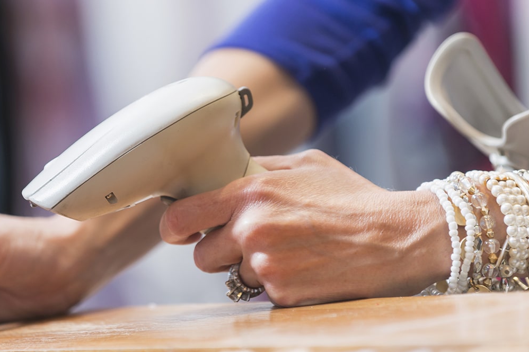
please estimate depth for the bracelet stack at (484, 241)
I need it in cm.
45.8 cm
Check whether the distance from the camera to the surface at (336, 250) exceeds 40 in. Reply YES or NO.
NO
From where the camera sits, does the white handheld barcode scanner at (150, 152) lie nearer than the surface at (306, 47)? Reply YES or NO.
YES
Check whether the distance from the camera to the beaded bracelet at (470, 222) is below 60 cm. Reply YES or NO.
YES
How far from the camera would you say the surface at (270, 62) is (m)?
0.692 m
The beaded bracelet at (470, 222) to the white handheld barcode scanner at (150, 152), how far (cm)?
17.1 cm
